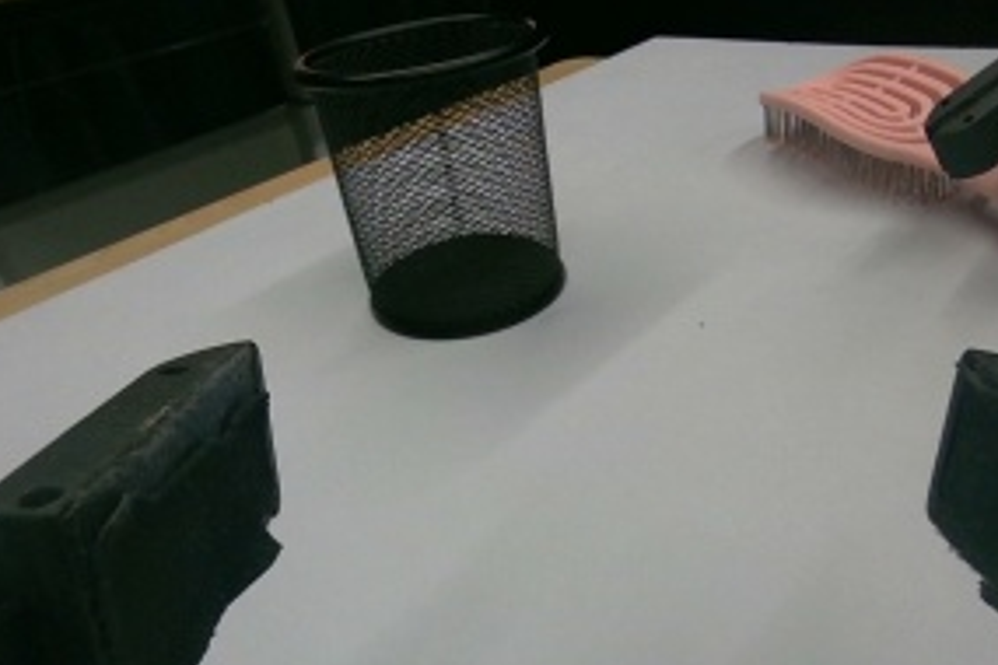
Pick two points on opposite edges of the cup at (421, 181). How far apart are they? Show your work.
True size ≈ 7.7 cm
Edge pixels: (340, 195), (547, 161)
Apparent size = √((547 - 340)² + (195 - 161)²) = 210 px
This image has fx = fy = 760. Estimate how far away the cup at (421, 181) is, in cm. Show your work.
Distance from the camera = focal length × true size / apparent size = 760 × 7.7 / 210 = 27.9 cm
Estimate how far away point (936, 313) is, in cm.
26.9
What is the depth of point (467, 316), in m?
0.291
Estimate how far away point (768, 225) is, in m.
0.342
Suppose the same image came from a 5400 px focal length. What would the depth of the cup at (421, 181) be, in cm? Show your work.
Distance from the camera = focal length × true size / apparent size = 5400 × 7.7 / 210 = 198.0 cm
